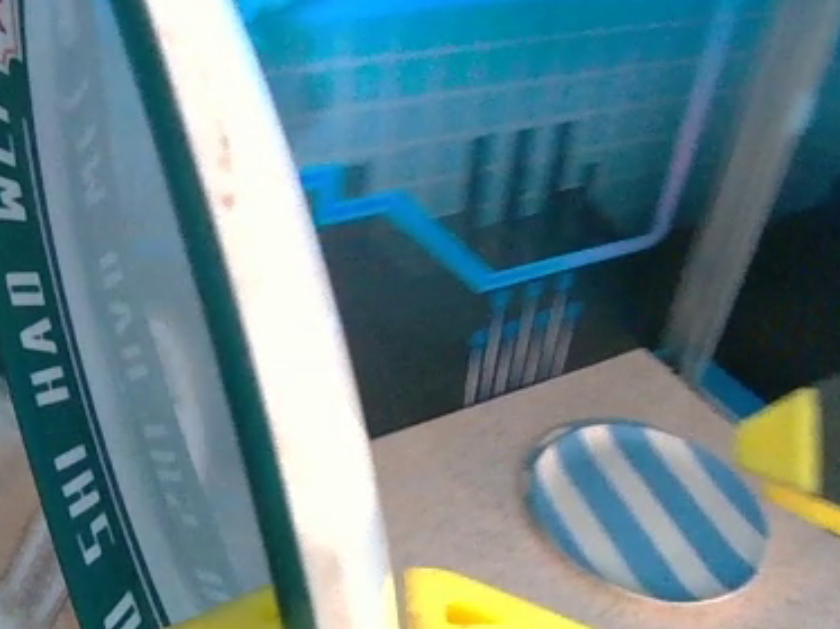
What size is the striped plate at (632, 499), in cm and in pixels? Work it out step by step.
Physical size ≈ 20.9 cm
Edges: (529, 458), (761, 561)
Apparent size = √((761 - 529)² + (561 - 458)²) = 254 px
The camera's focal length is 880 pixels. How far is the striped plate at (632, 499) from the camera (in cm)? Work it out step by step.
Depth = focal length · physical size / apparent size = 880 · 20.9 / 254 = 72.4 cm
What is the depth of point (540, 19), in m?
0.653
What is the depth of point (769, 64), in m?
0.786
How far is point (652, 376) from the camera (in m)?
0.925
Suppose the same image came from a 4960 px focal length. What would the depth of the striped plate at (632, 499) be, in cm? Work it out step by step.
Depth = focal length · physical size / apparent size = 4960 · 20.9 / 254 = 408.1 cm
